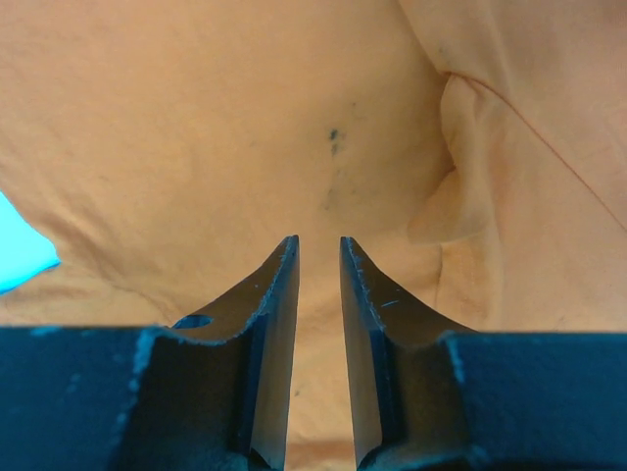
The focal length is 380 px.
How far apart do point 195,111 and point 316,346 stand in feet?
0.444

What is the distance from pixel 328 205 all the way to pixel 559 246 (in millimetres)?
112

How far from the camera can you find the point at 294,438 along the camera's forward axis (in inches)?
9.53

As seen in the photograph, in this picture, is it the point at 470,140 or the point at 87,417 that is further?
the point at 470,140

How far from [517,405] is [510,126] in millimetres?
156

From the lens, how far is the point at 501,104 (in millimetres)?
157

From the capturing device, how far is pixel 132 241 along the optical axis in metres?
0.183

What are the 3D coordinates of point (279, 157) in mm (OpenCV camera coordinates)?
(-17, -29, 167)

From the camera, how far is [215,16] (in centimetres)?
14.5

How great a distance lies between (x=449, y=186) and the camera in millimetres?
171

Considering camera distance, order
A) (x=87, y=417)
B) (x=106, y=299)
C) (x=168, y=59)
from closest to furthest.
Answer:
(x=87, y=417) → (x=168, y=59) → (x=106, y=299)

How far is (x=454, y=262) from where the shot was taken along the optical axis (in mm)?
186

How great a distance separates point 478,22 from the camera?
146 millimetres

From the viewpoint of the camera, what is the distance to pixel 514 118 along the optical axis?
0.160 meters

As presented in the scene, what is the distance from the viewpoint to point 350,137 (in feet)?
0.540

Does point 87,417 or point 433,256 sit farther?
point 433,256

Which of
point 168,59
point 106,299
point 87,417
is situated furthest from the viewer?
point 106,299

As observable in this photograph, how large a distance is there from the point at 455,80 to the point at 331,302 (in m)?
0.118

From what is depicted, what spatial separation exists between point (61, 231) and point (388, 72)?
0.166 m

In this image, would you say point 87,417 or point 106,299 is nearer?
point 87,417

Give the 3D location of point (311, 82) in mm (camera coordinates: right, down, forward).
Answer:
(-3, -57, 155)

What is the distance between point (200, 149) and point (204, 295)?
2.95 inches

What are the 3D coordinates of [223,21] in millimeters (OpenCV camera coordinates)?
(-36, -77, 146)
